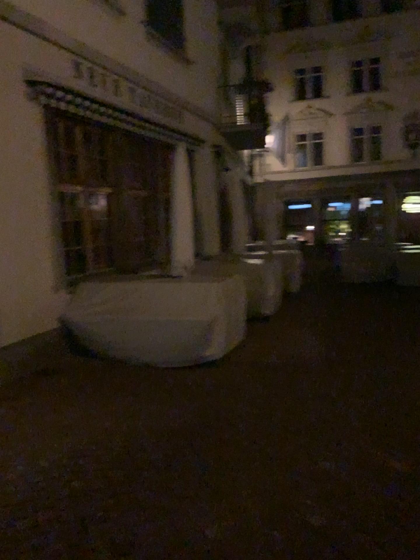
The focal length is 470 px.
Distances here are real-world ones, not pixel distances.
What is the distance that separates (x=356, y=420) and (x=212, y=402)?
3.91 ft

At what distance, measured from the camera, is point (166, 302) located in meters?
4.96

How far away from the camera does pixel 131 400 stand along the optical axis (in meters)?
4.07

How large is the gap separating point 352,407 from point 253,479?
4.86ft

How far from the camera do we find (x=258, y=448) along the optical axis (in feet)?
10.7

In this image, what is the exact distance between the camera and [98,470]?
2.94 m

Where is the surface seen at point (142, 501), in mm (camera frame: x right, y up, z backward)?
(-375, -1275, -2635)

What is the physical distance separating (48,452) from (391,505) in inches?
85.9

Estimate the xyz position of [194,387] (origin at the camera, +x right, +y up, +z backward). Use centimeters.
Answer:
(-14, -107, -442)

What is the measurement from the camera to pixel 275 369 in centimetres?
492

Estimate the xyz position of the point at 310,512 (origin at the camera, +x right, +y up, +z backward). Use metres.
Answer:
(0.56, -1.31, -2.58)

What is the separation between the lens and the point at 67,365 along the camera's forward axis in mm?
4984

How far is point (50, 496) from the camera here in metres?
2.67

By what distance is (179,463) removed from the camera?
3025mm

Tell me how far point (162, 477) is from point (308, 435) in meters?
1.19

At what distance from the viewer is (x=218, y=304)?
4.81 meters
